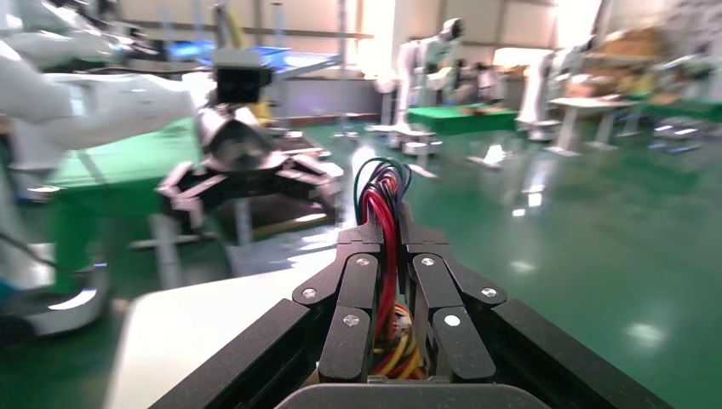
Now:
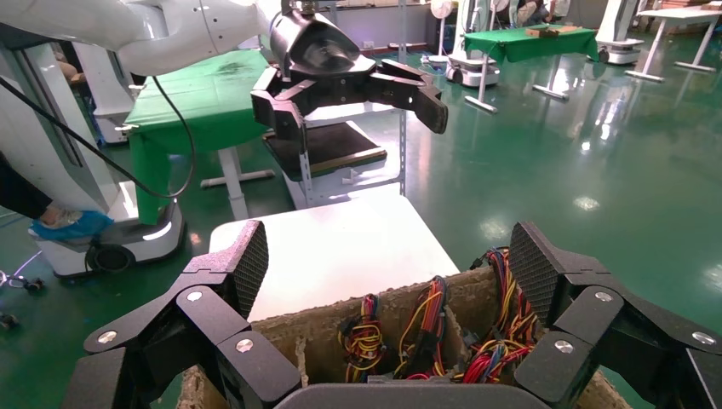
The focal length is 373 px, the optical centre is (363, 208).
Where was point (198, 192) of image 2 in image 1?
[131, 254]
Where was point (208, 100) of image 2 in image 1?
[144, 162]
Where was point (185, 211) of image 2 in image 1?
[114, 275]
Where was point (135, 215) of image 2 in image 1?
[50, 281]
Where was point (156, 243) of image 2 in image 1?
[69, 313]
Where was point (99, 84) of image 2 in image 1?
[28, 139]
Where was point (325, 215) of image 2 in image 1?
[258, 283]
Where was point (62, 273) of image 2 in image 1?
out of view
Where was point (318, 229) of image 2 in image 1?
[248, 299]
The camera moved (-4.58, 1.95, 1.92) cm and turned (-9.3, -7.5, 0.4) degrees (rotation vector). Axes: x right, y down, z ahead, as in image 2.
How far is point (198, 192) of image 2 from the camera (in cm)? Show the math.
Match in image 1: (131, 254)
Lens distortion: small
Without the rotation = (131, 254) rotated by (9.3, 7.5, -0.4) degrees = (195, 193)
Shift in x = 195 − 198 = -3 px, too small to triangulate
Depth by eye ≈ 256.2 cm
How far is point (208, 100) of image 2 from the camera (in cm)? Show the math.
Match in image 1: (144, 162)
Lens distortion: small
Without the rotation = (144, 162) rotated by (9.3, 7.5, -0.4) degrees = (199, 105)
Shift in x = 199 − 208 = -9 px, too small to triangulate
Depth by eye ≈ 146.0 cm
